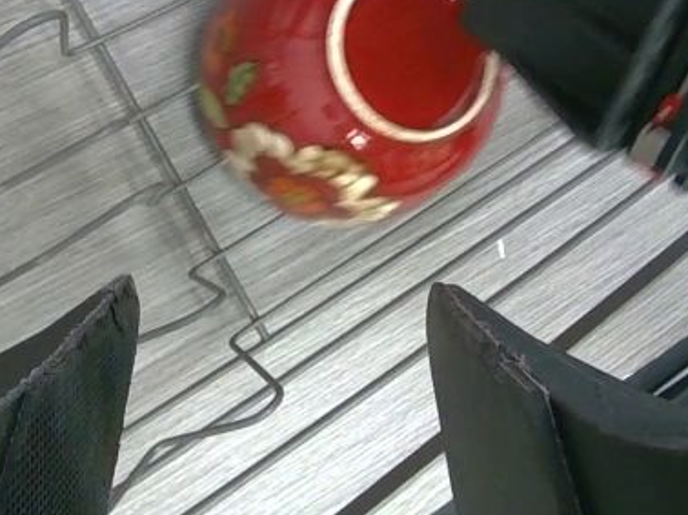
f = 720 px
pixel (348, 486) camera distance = 32.7 cm.
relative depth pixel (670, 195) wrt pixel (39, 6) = 12.6 cm.
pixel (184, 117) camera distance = 28.5 cm.
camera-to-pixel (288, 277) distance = 30.8 cm.
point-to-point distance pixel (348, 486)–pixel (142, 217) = 15.1 cm.
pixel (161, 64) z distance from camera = 28.0 cm.
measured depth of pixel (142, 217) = 28.2 cm.
